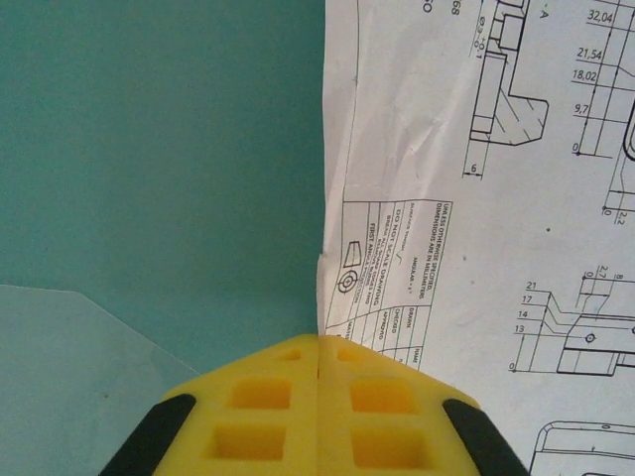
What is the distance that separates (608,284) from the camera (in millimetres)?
121

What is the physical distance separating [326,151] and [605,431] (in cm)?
13.7

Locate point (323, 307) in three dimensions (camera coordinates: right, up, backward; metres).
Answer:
(0.002, -0.019, -0.105)

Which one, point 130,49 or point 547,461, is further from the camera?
point 547,461

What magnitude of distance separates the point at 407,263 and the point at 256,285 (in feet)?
0.143

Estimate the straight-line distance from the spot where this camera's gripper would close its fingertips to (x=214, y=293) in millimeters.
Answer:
37

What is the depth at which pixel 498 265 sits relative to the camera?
11.6 centimetres

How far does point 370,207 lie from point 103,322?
83mm

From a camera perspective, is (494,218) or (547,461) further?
(547,461)

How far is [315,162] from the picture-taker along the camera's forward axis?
0.345ft

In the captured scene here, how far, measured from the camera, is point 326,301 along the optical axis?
0.347 feet

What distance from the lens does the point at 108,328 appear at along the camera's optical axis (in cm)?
11.3

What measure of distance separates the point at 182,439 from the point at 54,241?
8.0 cm

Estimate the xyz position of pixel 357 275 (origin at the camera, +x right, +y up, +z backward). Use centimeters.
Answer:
(1.1, -1.1, -10.7)

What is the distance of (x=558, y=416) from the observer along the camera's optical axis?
0.434 feet

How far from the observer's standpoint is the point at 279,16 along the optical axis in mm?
96

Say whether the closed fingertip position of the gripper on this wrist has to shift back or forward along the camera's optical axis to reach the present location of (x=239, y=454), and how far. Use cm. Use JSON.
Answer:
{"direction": "back", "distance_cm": 3.5}

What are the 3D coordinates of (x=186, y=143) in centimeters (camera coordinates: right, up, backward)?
(-3.4, 2.4, -10.2)

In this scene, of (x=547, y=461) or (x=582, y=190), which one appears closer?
(x=582, y=190)

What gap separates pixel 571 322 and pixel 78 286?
0.495 feet

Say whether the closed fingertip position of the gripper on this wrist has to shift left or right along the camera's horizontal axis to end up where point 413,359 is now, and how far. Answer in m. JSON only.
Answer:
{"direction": "right", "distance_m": 0.029}

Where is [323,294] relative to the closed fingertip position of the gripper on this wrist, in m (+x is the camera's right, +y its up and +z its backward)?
(0.001, 0.014, -0.010)

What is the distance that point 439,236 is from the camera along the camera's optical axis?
0.363 ft

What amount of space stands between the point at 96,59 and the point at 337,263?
0.262 feet

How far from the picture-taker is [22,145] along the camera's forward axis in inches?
3.91
